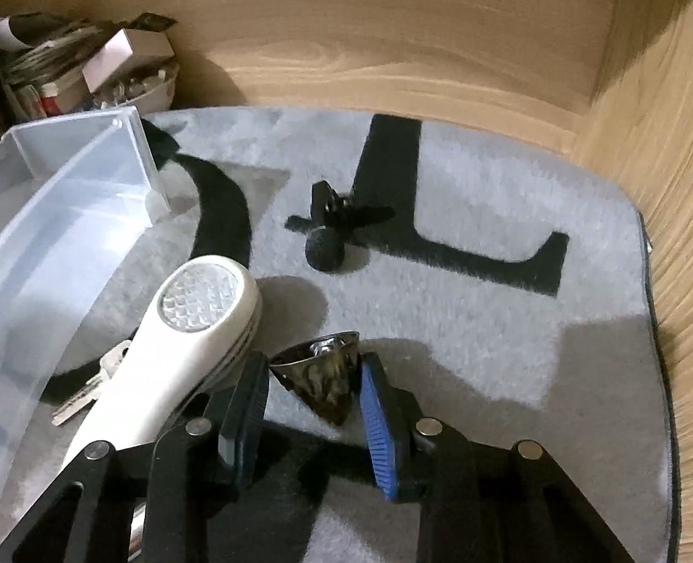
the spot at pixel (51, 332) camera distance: 13.5 cm.
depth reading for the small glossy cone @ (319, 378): 11.5 cm.
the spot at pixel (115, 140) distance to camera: 13.4 cm.
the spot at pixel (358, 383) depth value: 12.4 cm.
